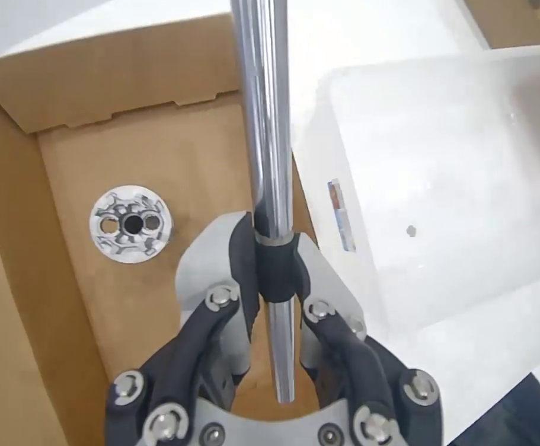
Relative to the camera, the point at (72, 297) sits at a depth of 233 mm.
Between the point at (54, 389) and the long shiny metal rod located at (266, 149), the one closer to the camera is the long shiny metal rod located at (266, 149).
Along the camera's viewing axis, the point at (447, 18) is 338 mm out.
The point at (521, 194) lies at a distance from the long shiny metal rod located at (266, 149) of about 391 mm.
